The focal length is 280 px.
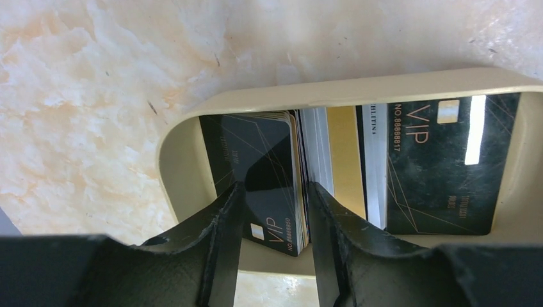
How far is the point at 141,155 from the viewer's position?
0.20m

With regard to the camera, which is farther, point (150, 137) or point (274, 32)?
point (150, 137)

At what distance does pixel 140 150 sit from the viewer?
19.3cm

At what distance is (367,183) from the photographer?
0.467 ft

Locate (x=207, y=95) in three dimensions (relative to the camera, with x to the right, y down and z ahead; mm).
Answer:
(-41, -34, 163)

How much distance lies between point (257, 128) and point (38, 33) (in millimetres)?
156

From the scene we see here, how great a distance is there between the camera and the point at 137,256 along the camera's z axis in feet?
0.13

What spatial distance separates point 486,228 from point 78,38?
255 millimetres

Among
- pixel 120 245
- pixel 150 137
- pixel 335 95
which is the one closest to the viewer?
pixel 120 245

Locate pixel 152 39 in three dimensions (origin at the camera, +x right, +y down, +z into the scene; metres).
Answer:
(-0.069, -0.064, 0.154)

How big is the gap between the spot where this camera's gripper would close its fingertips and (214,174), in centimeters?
3.6

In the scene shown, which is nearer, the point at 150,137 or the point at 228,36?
the point at 228,36

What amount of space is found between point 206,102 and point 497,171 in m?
0.14

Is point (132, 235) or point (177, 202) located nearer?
point (177, 202)

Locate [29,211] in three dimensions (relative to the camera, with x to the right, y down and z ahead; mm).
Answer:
(-232, 54, 256)

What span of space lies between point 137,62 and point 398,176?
0.16 metres

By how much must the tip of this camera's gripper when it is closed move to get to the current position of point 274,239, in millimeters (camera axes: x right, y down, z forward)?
(-1, 31, 12)

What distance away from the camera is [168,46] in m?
0.15

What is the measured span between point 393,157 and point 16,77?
246mm

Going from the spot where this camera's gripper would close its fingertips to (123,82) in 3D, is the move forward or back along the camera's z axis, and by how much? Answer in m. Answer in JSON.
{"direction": "forward", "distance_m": 0.021}

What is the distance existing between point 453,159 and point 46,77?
0.816ft

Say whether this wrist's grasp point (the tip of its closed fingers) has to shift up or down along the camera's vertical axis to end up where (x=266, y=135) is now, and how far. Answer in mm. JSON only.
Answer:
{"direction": "up", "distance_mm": 28}

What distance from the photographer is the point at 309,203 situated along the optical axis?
5.45 inches

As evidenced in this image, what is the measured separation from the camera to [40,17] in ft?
0.53

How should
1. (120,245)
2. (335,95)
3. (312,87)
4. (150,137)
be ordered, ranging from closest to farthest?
(120,245), (335,95), (312,87), (150,137)

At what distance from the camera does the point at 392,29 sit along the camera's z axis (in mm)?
127

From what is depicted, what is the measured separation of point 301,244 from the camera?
0.16m
